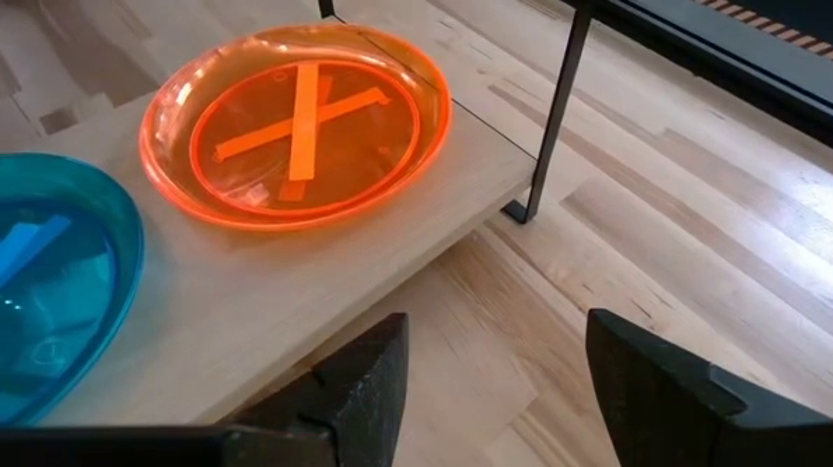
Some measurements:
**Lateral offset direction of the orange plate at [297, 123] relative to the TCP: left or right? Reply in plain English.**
Left!

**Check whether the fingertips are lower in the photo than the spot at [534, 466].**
No.

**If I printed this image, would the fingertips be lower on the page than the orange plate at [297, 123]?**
Yes.

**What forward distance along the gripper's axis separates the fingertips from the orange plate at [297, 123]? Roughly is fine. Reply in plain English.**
6 inches in the pointing direction.

